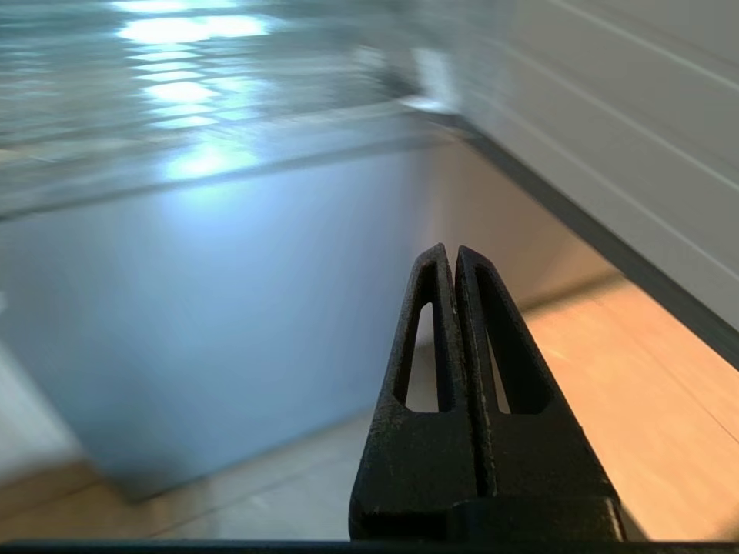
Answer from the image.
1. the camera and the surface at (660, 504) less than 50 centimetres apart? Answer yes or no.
no
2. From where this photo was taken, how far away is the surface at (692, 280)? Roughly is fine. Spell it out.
thirty-six centimetres
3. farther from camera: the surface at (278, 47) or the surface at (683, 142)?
the surface at (278, 47)
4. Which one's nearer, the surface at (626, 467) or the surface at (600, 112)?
the surface at (600, 112)
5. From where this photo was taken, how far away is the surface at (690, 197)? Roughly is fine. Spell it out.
thirty-four centimetres
